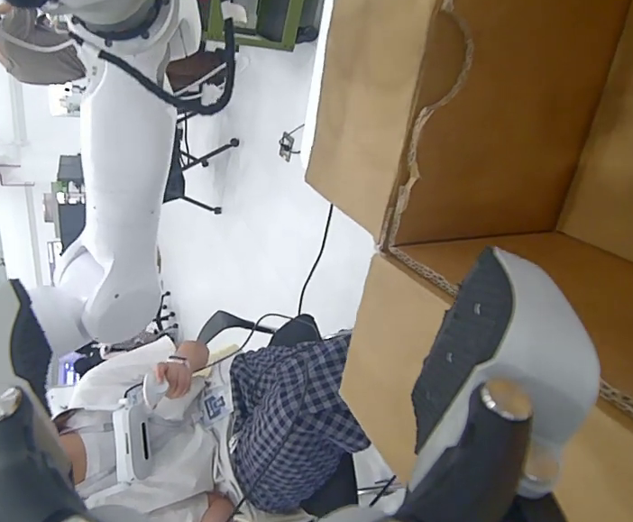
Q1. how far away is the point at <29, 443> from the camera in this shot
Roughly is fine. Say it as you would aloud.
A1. Seven centimetres

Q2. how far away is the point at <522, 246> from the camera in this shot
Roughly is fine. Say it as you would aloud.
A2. Thirty-one centimetres

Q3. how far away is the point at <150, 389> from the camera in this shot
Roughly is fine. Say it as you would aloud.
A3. Ninety-four centimetres

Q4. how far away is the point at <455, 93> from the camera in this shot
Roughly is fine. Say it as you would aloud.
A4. Twenty-six centimetres

